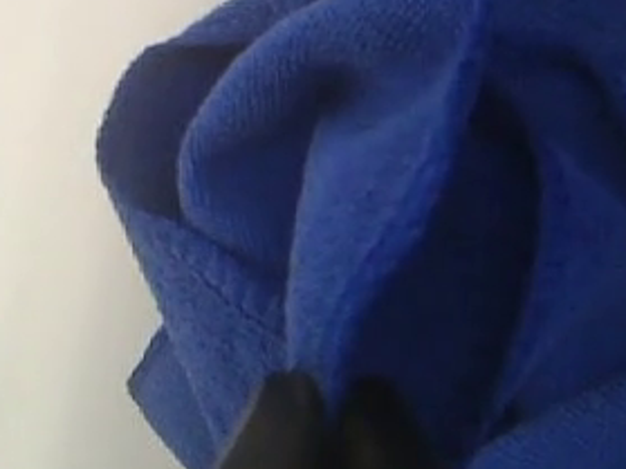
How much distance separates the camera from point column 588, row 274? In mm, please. ~174mm
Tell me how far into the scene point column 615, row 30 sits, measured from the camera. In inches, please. ~7.4in
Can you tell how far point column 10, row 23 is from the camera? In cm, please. ~39.1cm
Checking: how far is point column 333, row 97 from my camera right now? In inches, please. ~6.4in
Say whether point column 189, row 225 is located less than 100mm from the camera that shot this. no
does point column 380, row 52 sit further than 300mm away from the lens no
